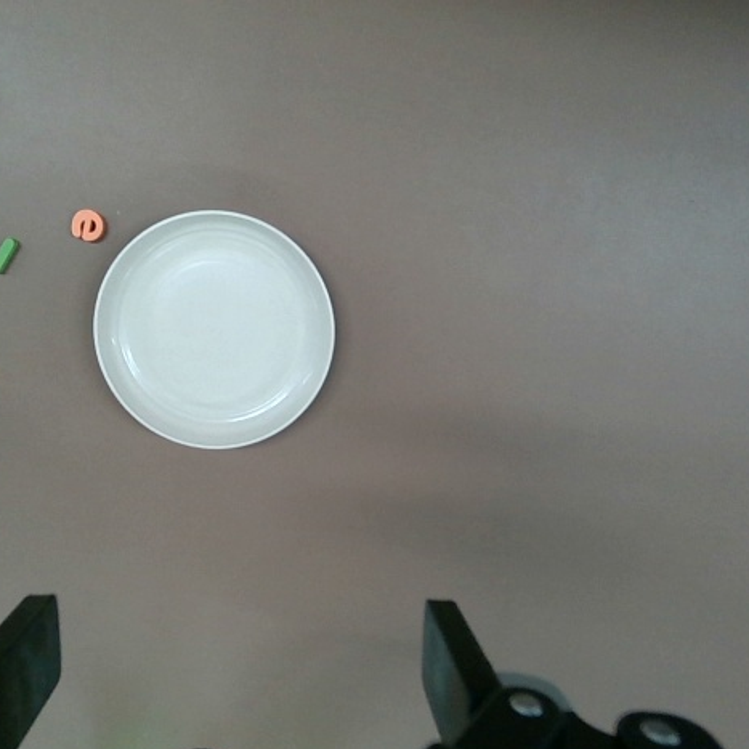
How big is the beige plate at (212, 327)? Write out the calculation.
Physical span: about 20.1 cm
Opposite edges: (93, 329), (336, 329)
Apparent span = 336 - 93 = 243 px
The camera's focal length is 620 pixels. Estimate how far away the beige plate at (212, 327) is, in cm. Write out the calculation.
Depth = focal length * physical span / apparent span = 620 * 20.1 / 243 = 51.3 cm
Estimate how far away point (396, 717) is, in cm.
62.6
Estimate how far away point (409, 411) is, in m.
0.554
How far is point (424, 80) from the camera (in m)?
0.493
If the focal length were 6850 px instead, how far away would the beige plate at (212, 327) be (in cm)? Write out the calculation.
Depth = focal length * physical span / apparent span = 6850 * 20.1 / 243 = 566.6 cm
